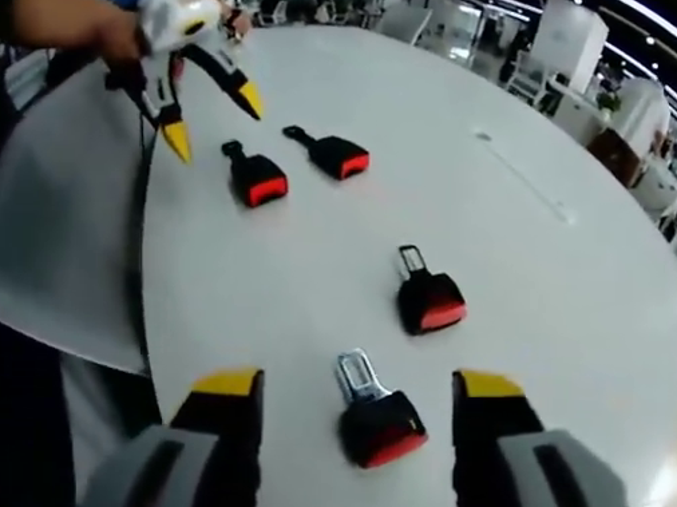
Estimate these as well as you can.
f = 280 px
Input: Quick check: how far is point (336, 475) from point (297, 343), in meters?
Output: Approximately 0.110 meters
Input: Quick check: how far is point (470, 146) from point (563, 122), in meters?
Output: Approximately 2.791 meters
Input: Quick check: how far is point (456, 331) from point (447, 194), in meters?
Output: Approximately 0.193 meters
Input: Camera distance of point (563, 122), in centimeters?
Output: Approximately 196.1 centimeters
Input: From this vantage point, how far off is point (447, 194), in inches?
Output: Approximately 13.8 inches
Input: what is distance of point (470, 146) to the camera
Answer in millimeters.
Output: Approximately 452 millimeters
